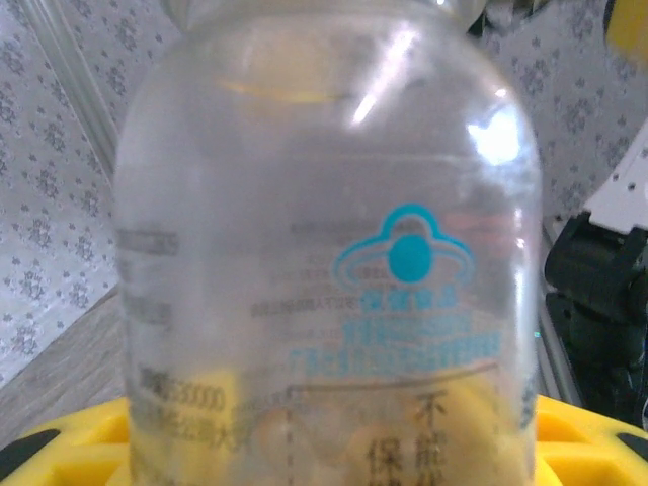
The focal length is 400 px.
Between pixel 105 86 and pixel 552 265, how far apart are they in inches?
30.43

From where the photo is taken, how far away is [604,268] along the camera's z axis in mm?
321

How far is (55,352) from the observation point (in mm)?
628

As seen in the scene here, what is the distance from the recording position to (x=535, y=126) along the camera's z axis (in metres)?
0.590

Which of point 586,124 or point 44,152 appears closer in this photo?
point 586,124

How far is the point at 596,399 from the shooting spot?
355mm

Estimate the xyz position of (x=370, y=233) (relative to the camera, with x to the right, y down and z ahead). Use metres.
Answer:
(0.005, -0.001, 0.053)

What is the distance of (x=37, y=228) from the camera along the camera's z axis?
2.146 feet

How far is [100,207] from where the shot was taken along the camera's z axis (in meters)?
0.776

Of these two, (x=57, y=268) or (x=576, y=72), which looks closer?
(x=576, y=72)

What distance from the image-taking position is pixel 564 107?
56.7 cm

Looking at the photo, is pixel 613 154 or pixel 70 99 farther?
pixel 70 99

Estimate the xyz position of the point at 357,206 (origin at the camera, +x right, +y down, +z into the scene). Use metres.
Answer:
(0.004, -0.005, 0.053)

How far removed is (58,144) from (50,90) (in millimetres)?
94

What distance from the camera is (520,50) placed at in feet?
1.764

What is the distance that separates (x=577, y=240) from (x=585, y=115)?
1.069ft

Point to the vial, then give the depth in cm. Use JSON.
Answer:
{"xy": [324, 203], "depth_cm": 5.3}

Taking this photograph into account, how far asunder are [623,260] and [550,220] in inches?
14.34
